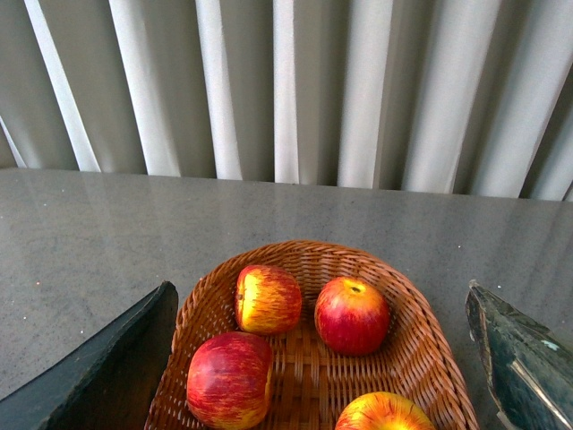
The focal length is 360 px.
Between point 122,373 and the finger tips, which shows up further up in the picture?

The finger tips are further up in the picture.

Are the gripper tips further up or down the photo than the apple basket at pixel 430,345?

The gripper tips are further up in the photo.

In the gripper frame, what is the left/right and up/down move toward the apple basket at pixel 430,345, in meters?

The gripper is lined up with the apple basket at pixel 430,345 once it moves 0.112m right and 0.170m down.

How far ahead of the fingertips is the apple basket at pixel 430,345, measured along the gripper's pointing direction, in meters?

Depth-wise, along the approach, the apple basket at pixel 430,345 lies in front of the fingers by 0.127m.

